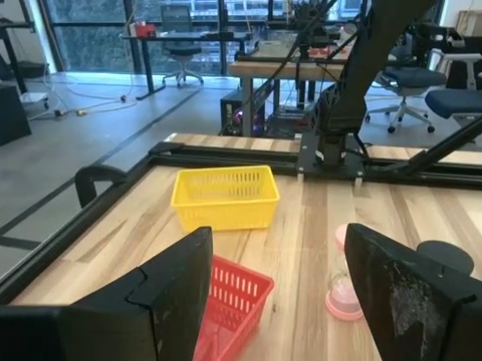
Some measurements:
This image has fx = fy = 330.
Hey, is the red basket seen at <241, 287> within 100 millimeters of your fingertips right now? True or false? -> False
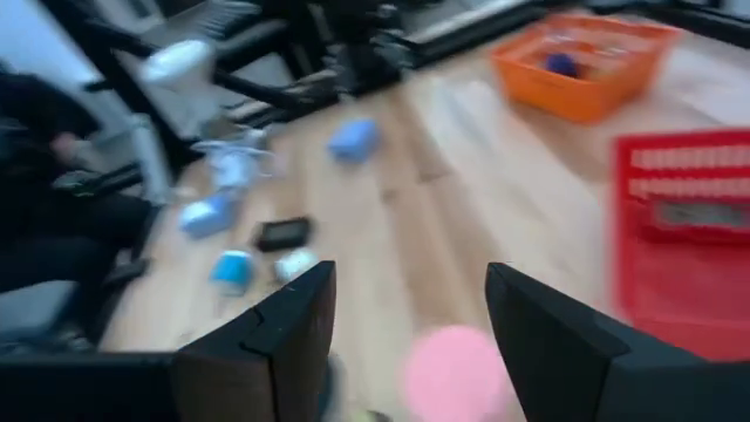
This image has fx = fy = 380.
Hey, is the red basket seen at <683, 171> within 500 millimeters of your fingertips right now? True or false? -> True
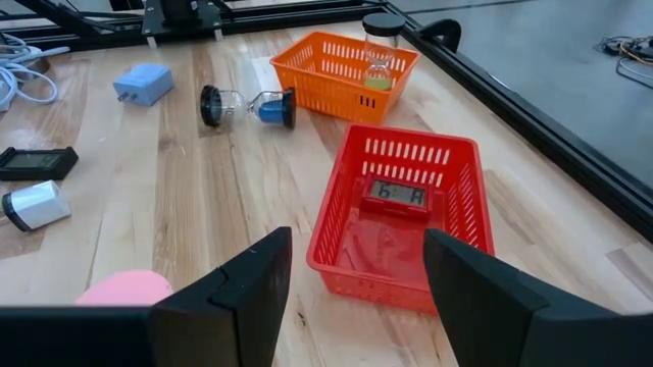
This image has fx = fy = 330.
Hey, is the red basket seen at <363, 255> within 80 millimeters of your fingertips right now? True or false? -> False
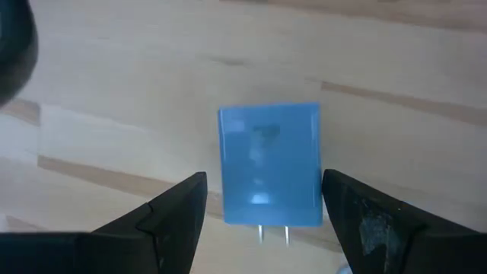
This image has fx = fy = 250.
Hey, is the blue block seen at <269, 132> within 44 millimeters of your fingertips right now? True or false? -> True
